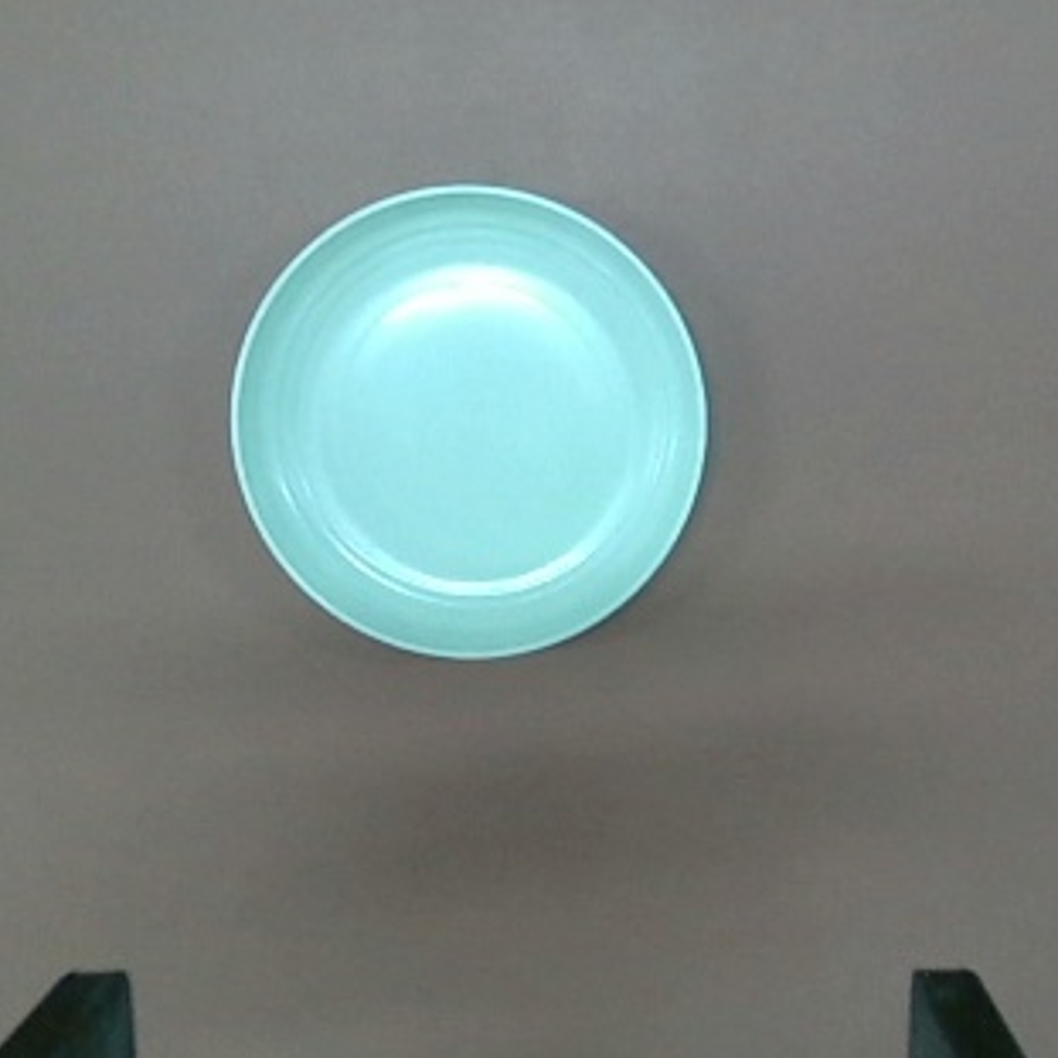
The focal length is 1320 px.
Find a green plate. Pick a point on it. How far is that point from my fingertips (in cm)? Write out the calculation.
Where the fingertips would meet: pixel (526, 999), depth ≈ 16.4 cm
Green plate: pixel (467, 409), depth ≈ 56.8 cm
Forward = object depth - fingertip depth = 56.8 - 16.4 = 40.4 cm
Right of the fingertips ≈ -5.0 cm
Down from the fingertips ≈ -10.2 cm
Straight-line distance = √(forward² + right² + down²) = √(40.4² + (-5.0)² + (-10.2)²) = 42.0 cm
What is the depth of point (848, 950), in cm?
61.2
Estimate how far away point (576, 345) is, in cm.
56.5
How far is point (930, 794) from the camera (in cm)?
60.4
